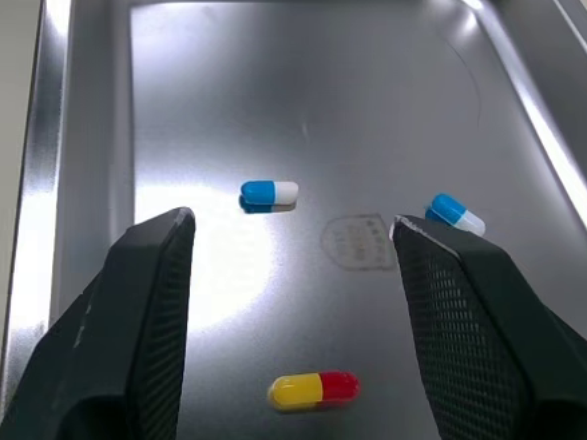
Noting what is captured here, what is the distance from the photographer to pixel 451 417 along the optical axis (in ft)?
0.263

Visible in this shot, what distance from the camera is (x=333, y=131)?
0.612 feet

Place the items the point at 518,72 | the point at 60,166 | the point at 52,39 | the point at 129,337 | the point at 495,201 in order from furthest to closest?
the point at 518,72
the point at 495,201
the point at 52,39
the point at 60,166
the point at 129,337

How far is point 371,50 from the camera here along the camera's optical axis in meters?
0.211

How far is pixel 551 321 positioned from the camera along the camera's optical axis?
6.7 cm

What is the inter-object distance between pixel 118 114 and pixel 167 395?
12.2 centimetres

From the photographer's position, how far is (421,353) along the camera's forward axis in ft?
0.308

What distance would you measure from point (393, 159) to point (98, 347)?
143 mm

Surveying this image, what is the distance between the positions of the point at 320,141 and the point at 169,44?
70mm

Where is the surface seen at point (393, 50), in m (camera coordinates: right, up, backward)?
(0.041, 0.070, -0.214)

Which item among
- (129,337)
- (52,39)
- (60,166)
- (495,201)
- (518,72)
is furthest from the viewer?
(518,72)

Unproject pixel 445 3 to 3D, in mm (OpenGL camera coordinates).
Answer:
(68, 98, -233)

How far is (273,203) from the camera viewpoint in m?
0.165

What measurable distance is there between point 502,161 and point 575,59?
0.050m

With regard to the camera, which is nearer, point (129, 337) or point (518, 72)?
point (129, 337)

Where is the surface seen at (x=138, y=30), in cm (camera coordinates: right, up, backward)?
(-6.1, 7.4, -19.3)

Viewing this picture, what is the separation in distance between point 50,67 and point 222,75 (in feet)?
0.205

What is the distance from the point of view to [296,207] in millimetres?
168

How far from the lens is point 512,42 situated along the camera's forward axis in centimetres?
22.1

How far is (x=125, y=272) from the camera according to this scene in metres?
0.071

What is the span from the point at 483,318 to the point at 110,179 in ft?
0.393

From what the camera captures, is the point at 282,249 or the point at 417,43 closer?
the point at 282,249

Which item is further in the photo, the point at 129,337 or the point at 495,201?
the point at 495,201
